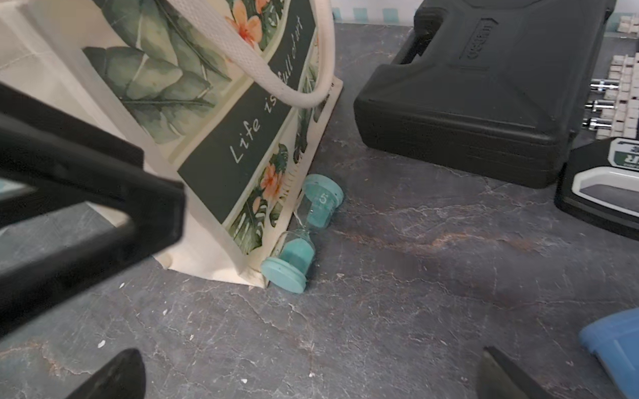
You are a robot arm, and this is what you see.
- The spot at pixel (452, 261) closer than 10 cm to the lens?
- nope
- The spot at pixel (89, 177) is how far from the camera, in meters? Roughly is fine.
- 0.08 m
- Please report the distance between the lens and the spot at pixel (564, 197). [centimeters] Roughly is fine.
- 28 cm
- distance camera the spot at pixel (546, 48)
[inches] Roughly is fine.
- 12 in
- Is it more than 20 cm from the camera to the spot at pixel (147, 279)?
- yep
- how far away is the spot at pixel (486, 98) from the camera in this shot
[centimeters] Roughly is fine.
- 30 cm
